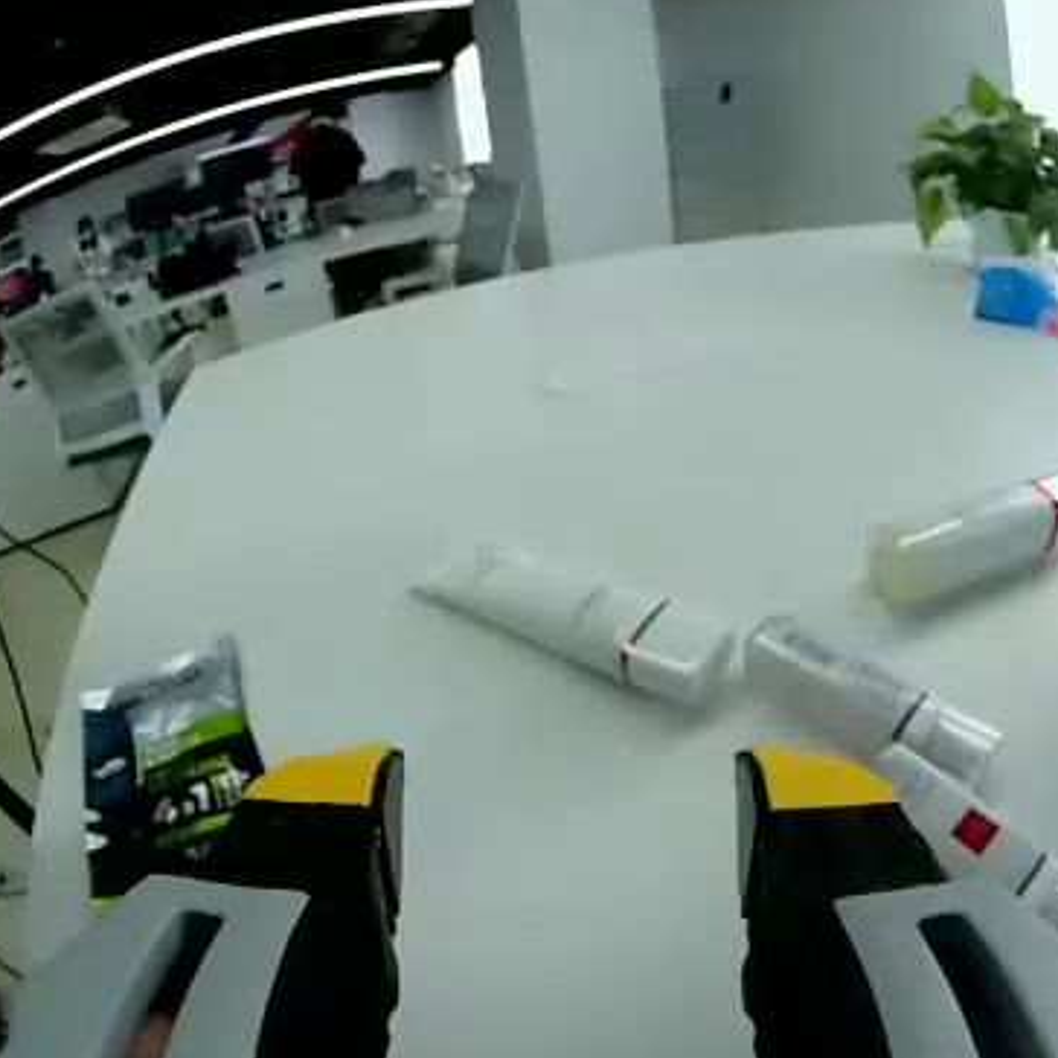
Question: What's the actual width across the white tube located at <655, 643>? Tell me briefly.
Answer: I'd estimate 1.5 in.

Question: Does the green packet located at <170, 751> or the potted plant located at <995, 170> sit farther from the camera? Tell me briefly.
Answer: The potted plant sits farther back.

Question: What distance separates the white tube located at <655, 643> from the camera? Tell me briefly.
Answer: 10.2 in from the camera.

